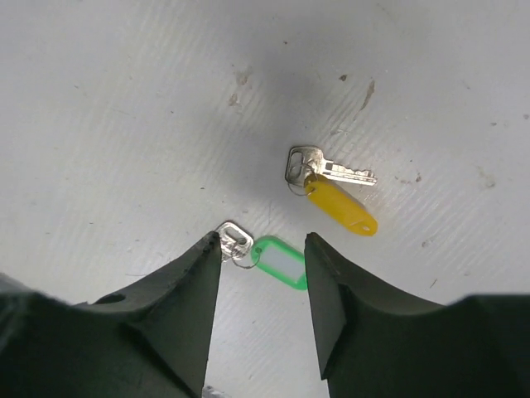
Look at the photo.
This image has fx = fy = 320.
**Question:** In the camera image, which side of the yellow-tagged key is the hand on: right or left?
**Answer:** left

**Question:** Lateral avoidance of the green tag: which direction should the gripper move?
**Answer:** left

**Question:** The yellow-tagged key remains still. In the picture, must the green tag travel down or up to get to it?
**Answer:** up

